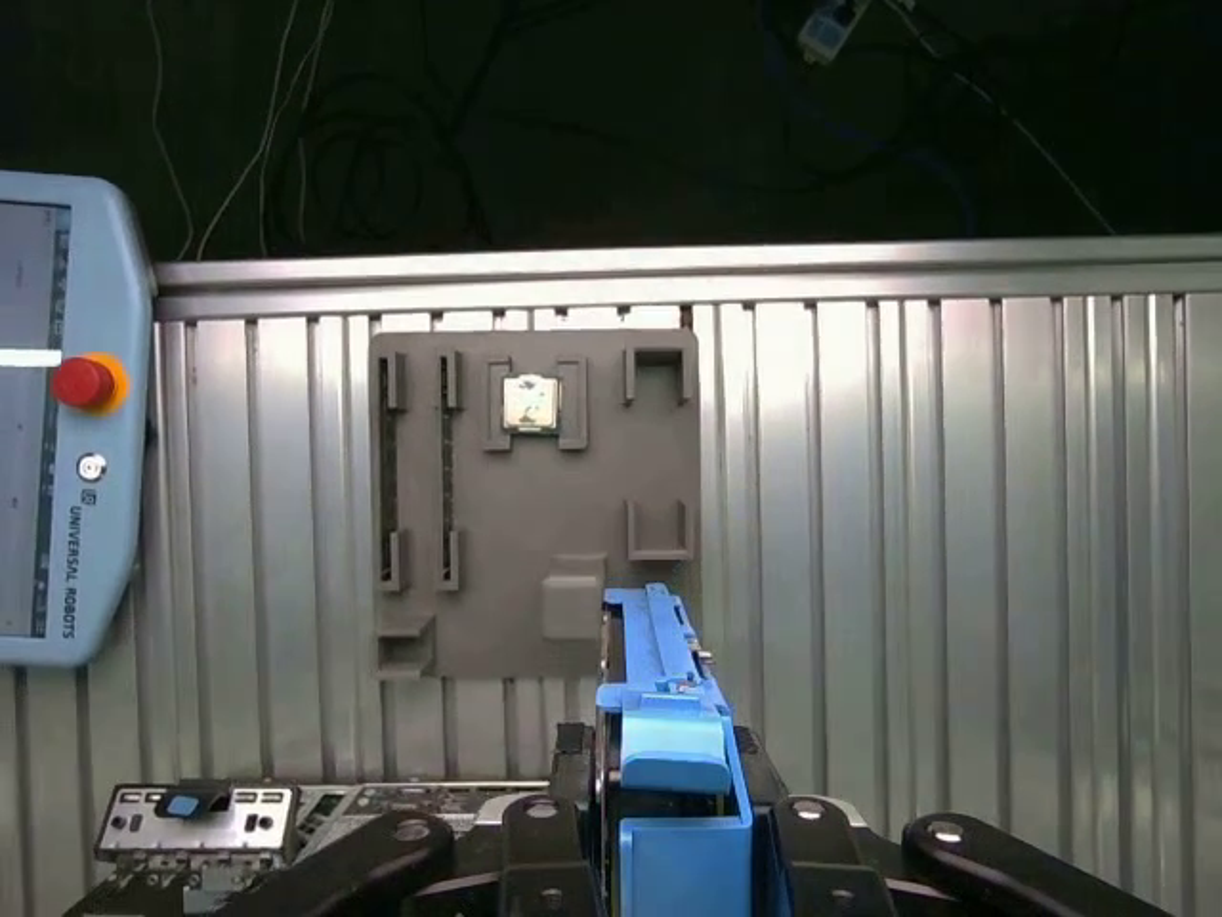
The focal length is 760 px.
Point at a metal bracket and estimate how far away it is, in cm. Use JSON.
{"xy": [191, 812], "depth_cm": 34.3}
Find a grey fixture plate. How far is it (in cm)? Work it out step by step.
Pixel: (537, 507)
Edge pixels: (531, 331), (540, 676)
Size in the image = √((540 − 531)² + (676 − 331)²) = 345 px
Actual size ≈ 21.8 cm
Depth = focal length × actual size / size in the image = 760 × 21.8 / 345 = 48.0 cm
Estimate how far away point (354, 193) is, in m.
1.304
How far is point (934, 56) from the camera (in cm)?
129.7
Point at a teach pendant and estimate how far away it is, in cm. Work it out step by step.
Pixel: (56, 421)
Edge pixels: (78, 176), (78, 665)
Size in the image = 665 − 176 = 489 px
Actual size ≈ 29.3 cm
Depth = focal length × actual size / size in the image = 760 × 29.3 / 489 = 45.5 cm
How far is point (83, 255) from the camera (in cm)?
44.6
